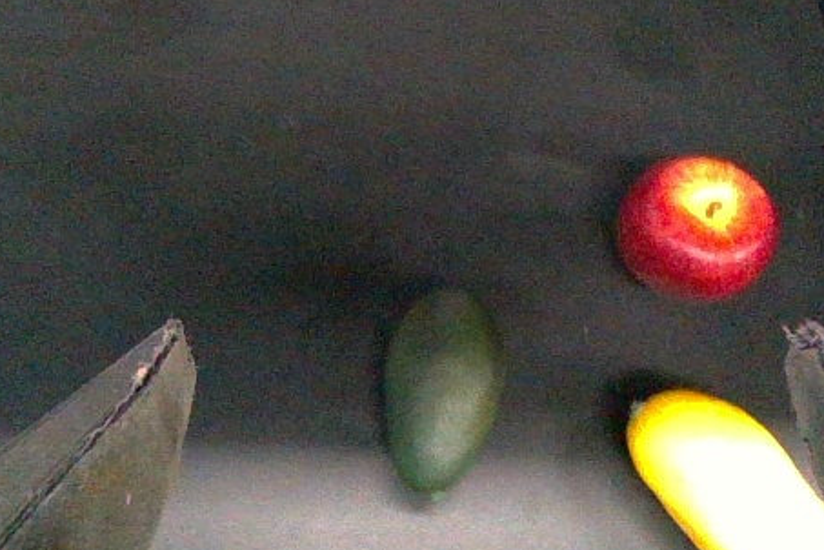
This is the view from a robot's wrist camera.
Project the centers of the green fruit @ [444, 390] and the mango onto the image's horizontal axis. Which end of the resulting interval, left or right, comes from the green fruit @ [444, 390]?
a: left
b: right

a

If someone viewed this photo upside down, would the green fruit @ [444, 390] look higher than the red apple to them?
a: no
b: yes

b

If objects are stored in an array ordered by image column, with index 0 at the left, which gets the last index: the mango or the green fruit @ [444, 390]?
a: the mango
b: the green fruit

a

